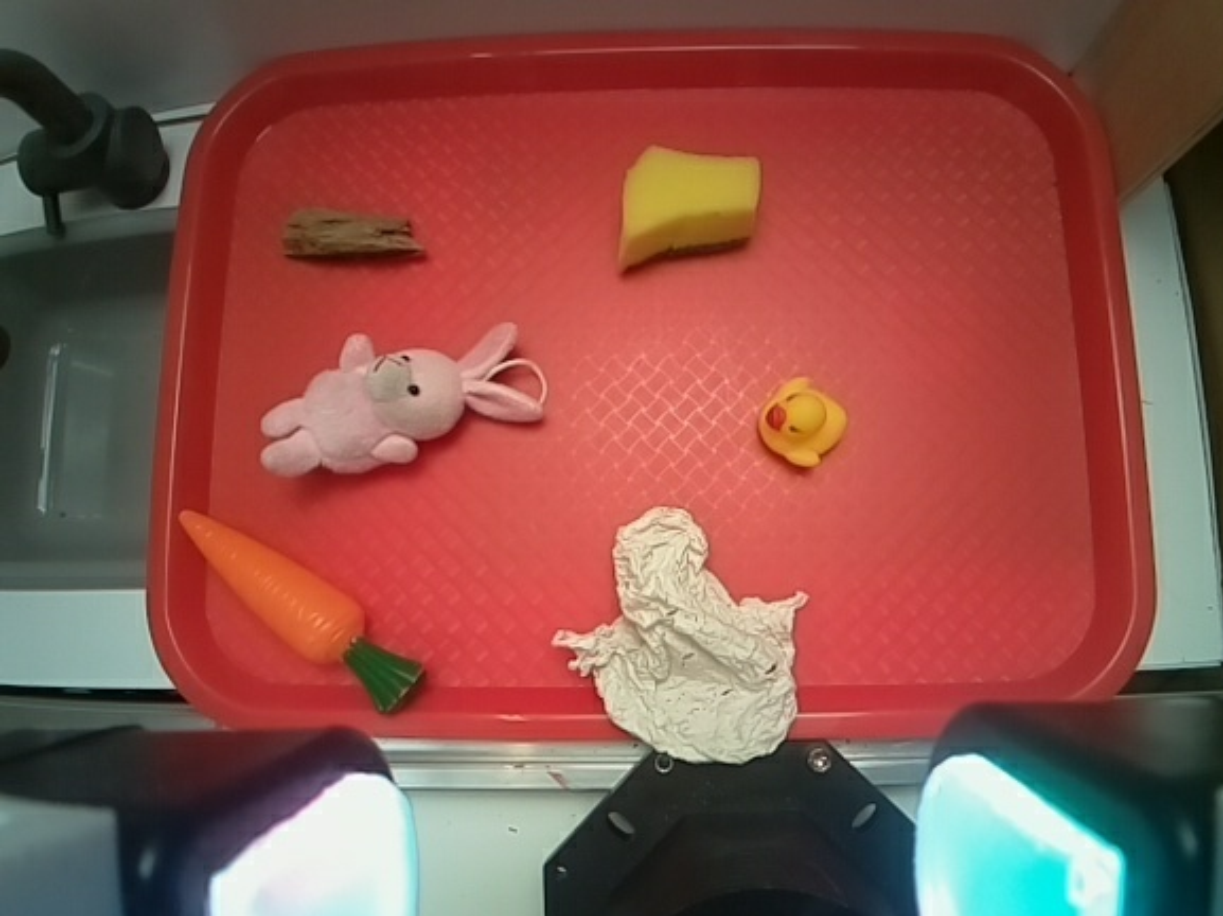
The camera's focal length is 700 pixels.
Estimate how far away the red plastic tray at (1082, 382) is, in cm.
31.1
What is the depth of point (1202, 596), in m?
0.298
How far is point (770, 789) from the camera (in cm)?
27.4
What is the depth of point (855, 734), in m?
0.280
